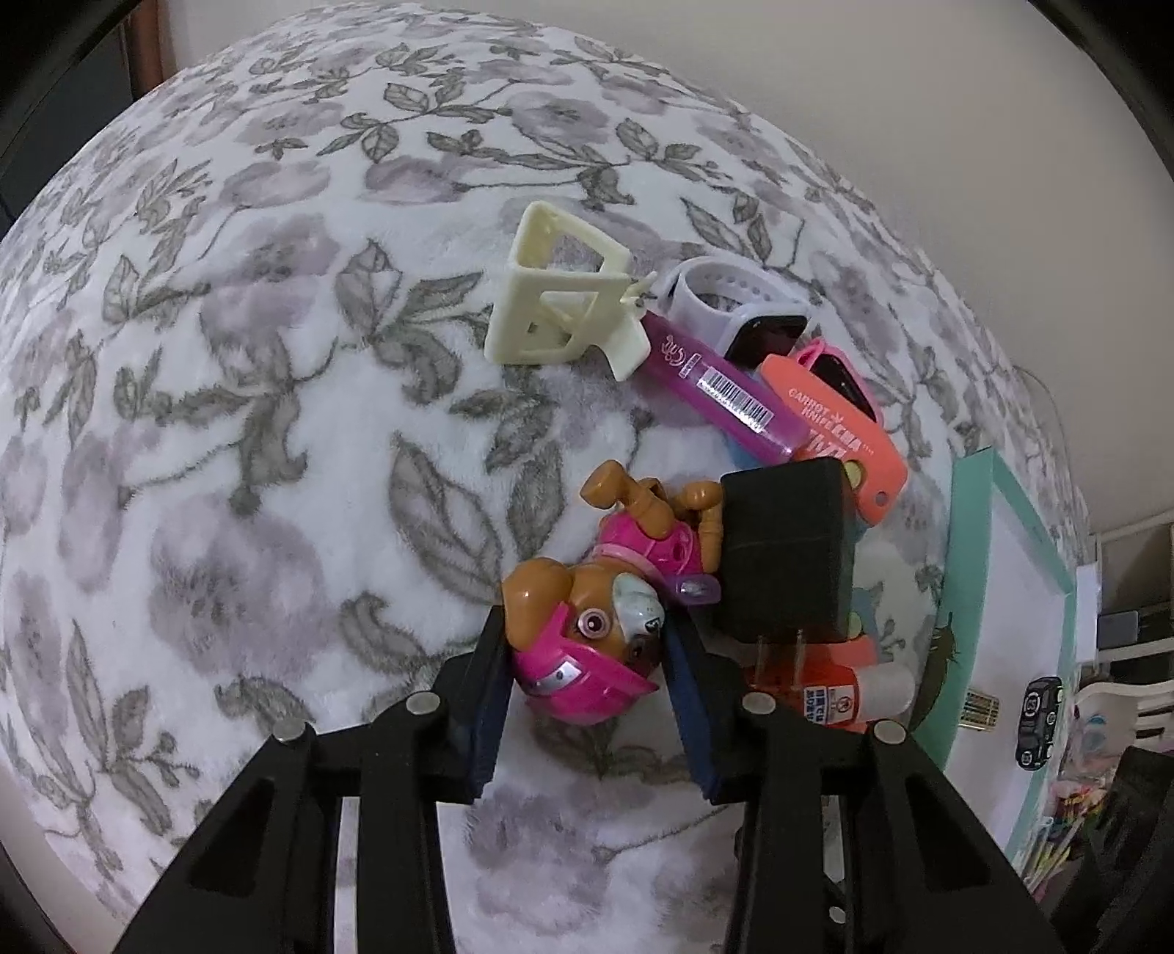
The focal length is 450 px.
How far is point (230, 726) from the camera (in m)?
0.10
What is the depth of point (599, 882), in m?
0.11
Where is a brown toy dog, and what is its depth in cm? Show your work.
Location: (658, 541)
Edges: (595, 648), (630, 477)
Span in pixels = √((630 - 595)² + (648 - 477)²) = 175 px
Actual span ≈ 4.4 cm
Depth = focal length × actual span / span in pixels = 450 × 4.4 / 175 = 11.3 cm
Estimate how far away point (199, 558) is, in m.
0.10
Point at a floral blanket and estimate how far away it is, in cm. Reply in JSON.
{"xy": [275, 485], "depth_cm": 11.8}
